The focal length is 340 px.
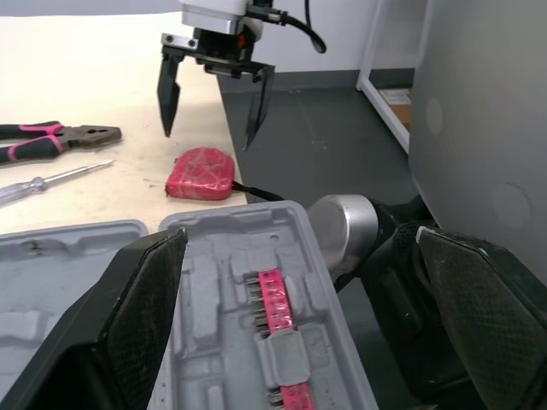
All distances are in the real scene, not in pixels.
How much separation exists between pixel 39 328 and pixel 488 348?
24.8 centimetres

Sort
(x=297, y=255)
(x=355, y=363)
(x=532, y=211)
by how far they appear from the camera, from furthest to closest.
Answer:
(x=297, y=255), (x=355, y=363), (x=532, y=211)

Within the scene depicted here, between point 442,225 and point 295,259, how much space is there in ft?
0.35

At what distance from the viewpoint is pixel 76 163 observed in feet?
1.09

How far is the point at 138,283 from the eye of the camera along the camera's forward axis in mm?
68

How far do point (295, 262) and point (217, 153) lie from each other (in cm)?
13.9

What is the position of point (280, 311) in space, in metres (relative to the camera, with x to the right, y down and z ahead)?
(0.003, 0.071, 0.228)

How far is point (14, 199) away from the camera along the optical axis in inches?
11.69

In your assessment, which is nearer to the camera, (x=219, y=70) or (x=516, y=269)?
(x=516, y=269)

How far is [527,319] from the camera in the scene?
0.200 feet

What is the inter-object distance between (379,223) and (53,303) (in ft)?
1.01

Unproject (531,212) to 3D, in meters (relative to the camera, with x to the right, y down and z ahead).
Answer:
(0.114, 0.002, 0.148)

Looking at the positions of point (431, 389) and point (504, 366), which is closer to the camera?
point (504, 366)

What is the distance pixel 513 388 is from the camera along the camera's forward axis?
65mm

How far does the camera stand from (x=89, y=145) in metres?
0.34

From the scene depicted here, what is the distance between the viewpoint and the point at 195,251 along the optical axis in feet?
0.86

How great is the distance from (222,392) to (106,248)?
0.14m

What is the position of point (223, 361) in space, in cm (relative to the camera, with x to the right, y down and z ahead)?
(-3.4, 9.8, 21.2)

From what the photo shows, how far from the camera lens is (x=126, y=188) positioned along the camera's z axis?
31.6 centimetres

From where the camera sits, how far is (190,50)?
0.893 ft

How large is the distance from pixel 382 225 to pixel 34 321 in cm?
31.9

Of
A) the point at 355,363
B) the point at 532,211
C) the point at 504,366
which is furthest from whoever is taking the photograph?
the point at 355,363

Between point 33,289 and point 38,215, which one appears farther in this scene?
point 38,215
